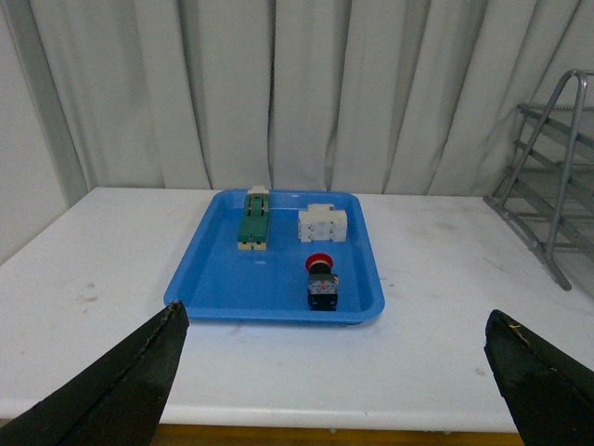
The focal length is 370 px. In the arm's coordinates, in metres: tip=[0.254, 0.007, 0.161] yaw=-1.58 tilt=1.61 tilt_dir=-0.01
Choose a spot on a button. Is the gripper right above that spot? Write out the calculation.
Button: pixel (323, 282)
Where the gripper would land: below the image
Error right in the image ≈ 0.029 m
Error up in the image ≈ 0.296 m
Image right, in the arm's axes = (cos(yaw), sin(yaw)) = (cos(-1.58), sin(-1.58)) = (-0.009, -1.000)
Image up, in the arm's axes = (-sin(yaw), cos(yaw)) = (1.000, -0.009)
Move = error right × image right + error up × image up = 0.029 × (-0.009, -1.000) + 0.296 × (1.000, -0.009) = (0.296, -0.032) m
Goal = tip + move = (0.254, 0.007) + (0.296, -0.032) = (0.550, -0.025) m
Distance to move = √(0.296² + (-0.032)²) = 0.298 m
Lined up (within 0.02 m)? 0.298 ≥ 0.02, so no
